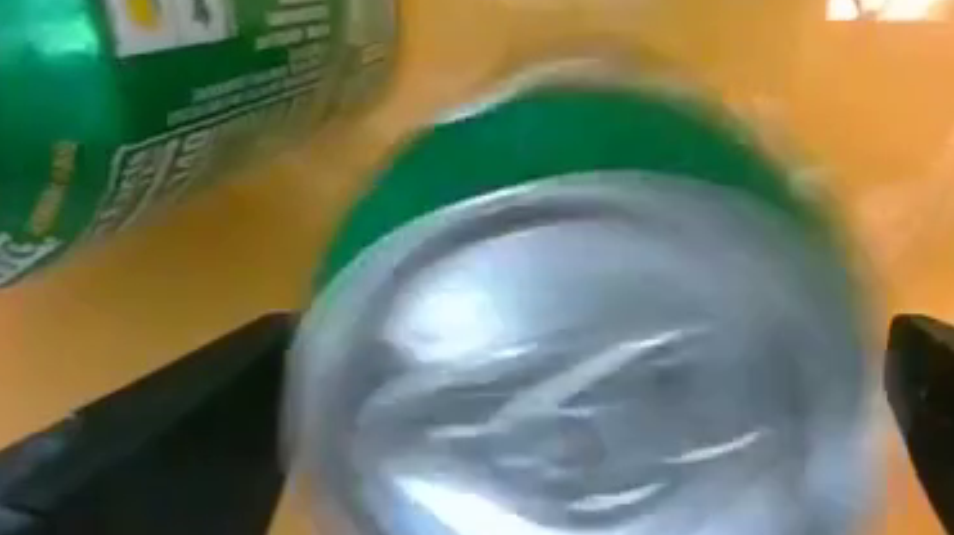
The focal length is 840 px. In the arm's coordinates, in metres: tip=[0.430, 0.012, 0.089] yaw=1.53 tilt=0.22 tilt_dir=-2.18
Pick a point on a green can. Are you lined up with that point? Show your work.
Green can: at (590, 387)
Spot straight below the gripper: (601, 348)
Offset right in the image ≈ 0.001 m
Offset up in the image ≈ 0.005 m (as if seen from straight overhead; perspective puts the point's pixel below the landing spot)
Image right, in the arm's axes = (cos(yaw), sin(yaw)) = (cos(1.53), sin(1.53)) = (0.041, 0.999)
Image up, in the arm's axes = (-sin(yaw), cos(yaw)) = (-0.999, 0.041)
Move = offset right × image right + offset up × image up = 0.001 × (0.041, 0.999) + 0.005 × (-0.999, 0.041) = (-0.005, 0.001) m
New position = tip + move = (0.430, 0.012) + (-0.005, 0.001) = (0.425, 0.013) m
Distance to move = √((-0.005)² + 0.001²) = 0.005 m
Lined up (within 0.02 m)? 0.005 < 0.02, so yes
